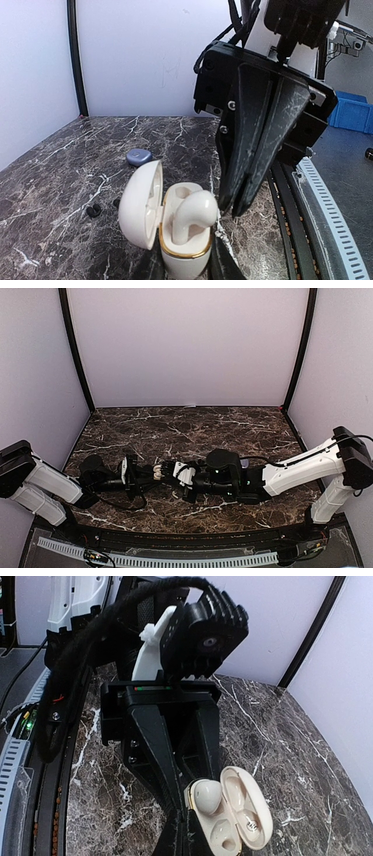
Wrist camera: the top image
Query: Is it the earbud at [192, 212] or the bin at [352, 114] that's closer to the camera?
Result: The earbud.
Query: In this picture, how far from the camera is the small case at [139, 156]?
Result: 43.8 cm.
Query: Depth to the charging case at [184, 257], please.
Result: 6.6 cm.
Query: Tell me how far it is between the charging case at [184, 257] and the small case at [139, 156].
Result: 38.4 cm.
